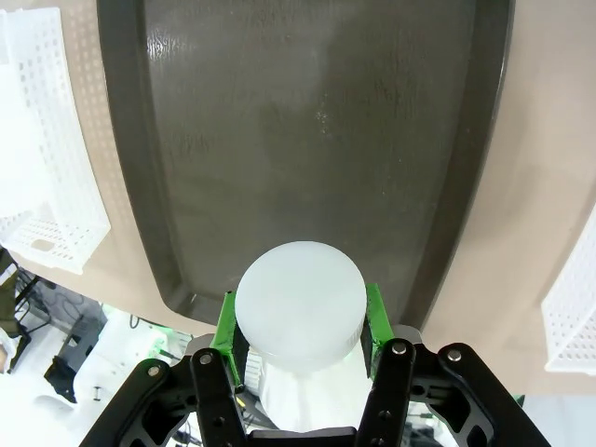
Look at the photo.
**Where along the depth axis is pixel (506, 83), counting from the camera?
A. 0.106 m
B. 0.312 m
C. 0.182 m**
C

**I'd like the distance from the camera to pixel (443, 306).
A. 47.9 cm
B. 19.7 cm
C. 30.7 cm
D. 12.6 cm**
C

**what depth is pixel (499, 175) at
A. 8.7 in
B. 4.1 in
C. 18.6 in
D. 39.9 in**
A

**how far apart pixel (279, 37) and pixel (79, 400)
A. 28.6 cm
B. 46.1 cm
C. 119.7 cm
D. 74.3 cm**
D

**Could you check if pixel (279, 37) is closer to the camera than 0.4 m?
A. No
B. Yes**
B

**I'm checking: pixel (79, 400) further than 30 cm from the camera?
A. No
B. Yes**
B

